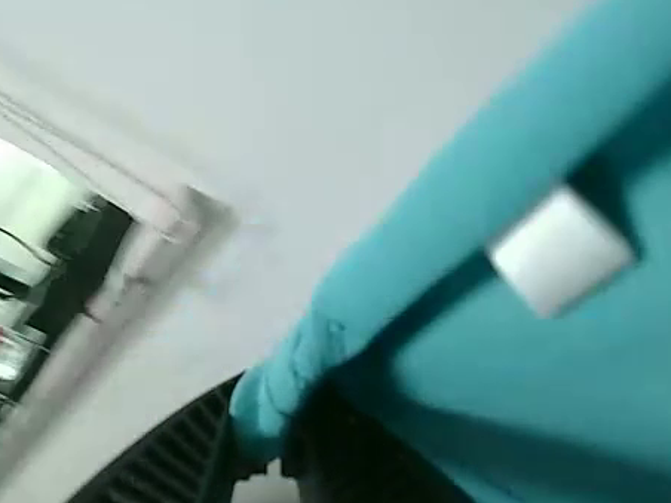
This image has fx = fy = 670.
What's farther from the viewpoint: the point at x=300, y=247 or the point at x=300, y=14? Reply in plain English.
=> Between the point at x=300, y=247 and the point at x=300, y=14, the object deeper in the scene is the point at x=300, y=247.
Give me the depth of the point at x=167, y=201. Use inches. No need to be exact. Reply in plain English.
=> The point at x=167, y=201 is at a depth of 26 in.
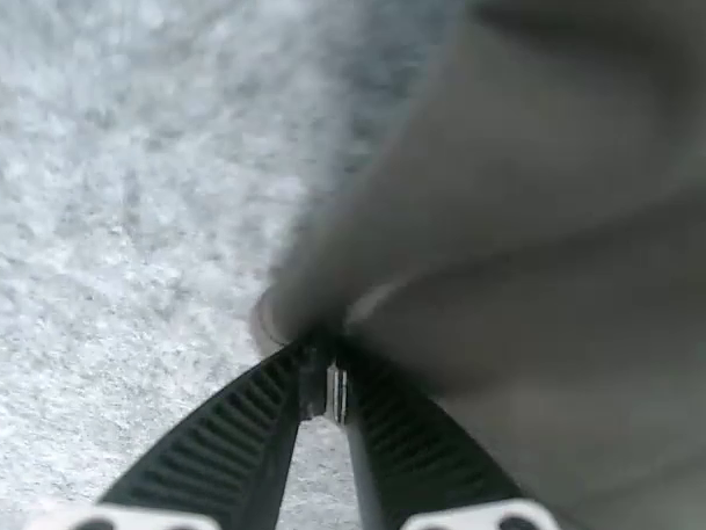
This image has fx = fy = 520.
What's farther from the viewpoint: the point at x=670, y=101 or the point at x=189, y=168? Reply in plain English.
=> Between the point at x=670, y=101 and the point at x=189, y=168, the object deeper in the scene is the point at x=189, y=168.
Give me the depth of the point at x=14, y=37. Use inches. No need to be exact. Reply in plain English.
=> The point at x=14, y=37 is at a depth of 4 in.
